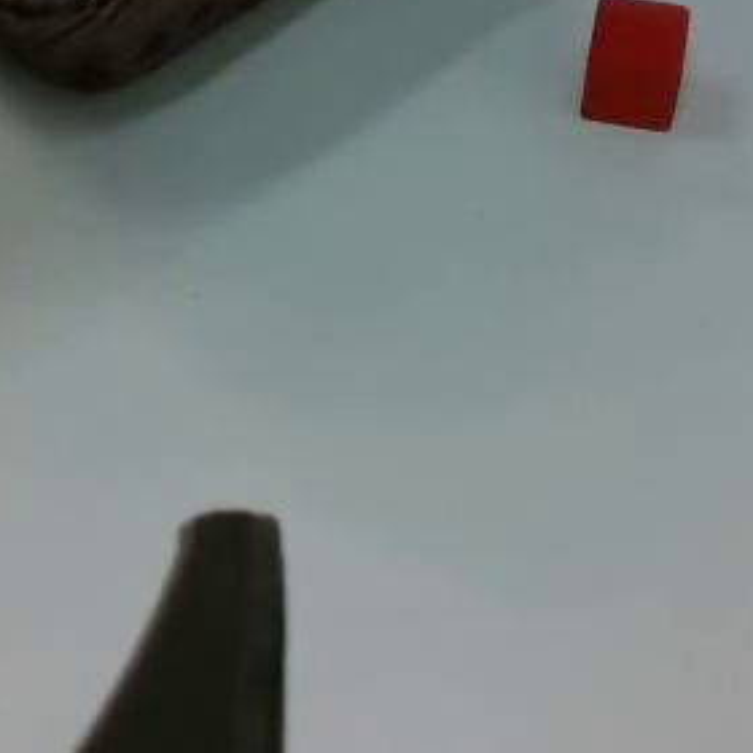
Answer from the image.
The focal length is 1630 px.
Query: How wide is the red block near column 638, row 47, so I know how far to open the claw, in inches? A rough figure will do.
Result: 1 in
